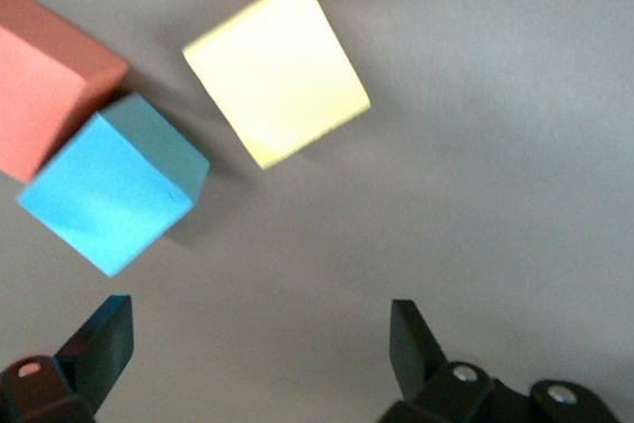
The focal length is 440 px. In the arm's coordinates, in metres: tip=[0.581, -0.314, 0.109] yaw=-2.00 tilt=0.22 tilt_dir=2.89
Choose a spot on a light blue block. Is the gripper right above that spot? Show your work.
Light blue block: pixel (113, 182)
Where the gripper would land: (265, 200)
Error right in the image ≈ -0.069 m
Error up in the image ≈ 0.037 m
Image right, in the arm's axes = (cos(yaw), sin(yaw)) = (cos(-2.00), sin(-2.00)) = (-0.416, -0.909)
Image up, in the arm's axes = (-sin(yaw), cos(yaw)) = (0.909, -0.416)
Move = error right × image right + error up × image up = -0.069 × (-0.416, -0.909) + 0.037 × (0.909, -0.416) = (0.062, 0.047) m
New position = tip + move = (0.581, -0.314) + (0.062, 0.047) = (0.643, -0.267) m
Distance to move = √(0.062² + 0.047²) = 0.078 m
Lined up (within 0.02 m)? 0.078 ≥ 0.02, so no
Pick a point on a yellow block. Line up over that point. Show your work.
Yellow block: pixel (276, 72)
Where the gripper would land: (265, 200)
Error right in the image ≈ 0.009 m
Error up in the image ≈ 0.086 m
Image right, in the arm's axes = (cos(yaw), sin(yaw)) = (cos(-2.00), sin(-2.00)) = (-0.416, -0.909)
Image up, in the arm's axes = (-sin(yaw), cos(yaw)) = (0.909, -0.416)
Move = error right × image right + error up × image up = 0.009 × (-0.416, -0.909) + 0.086 × (0.909, -0.416) = (0.074, -0.044) m
New position = tip + move = (0.581, -0.314) + (0.074, -0.044) = (0.655, -0.358) m
Distance to move = √(0.074² + (-0.044)²) = 0.086 m
Already lined up (within 0.02 m)? 0.086 ≥ 0.02, so no
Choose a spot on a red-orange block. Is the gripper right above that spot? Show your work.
Red-orange block: pixel (14, 83)
Where the gripper would land: (265, 200)
Error right in the image ≈ -0.104 m
Error up in the image ≈ 0.084 m
Image right, in the arm's axes = (cos(yaw), sin(yaw)) = (cos(-2.00), sin(-2.00)) = (-0.416, -0.909)
Image up, in the arm's axes = (-sin(yaw), cos(yaw)) = (0.909, -0.416)
Move = error right × image right + error up × image up = -0.104 × (-0.416, -0.909) + 0.084 × (0.909, -0.416) = (0.120, 0.060) m
New position = tip + move = (0.581, -0.314) + (0.120, 0.060) = (0.701, -0.254) m
Distance to move = √(0.120² + 0.060²) = 0.134 m
Lined up (within 0.02 m)? 0.134 ≥ 0.02, so no
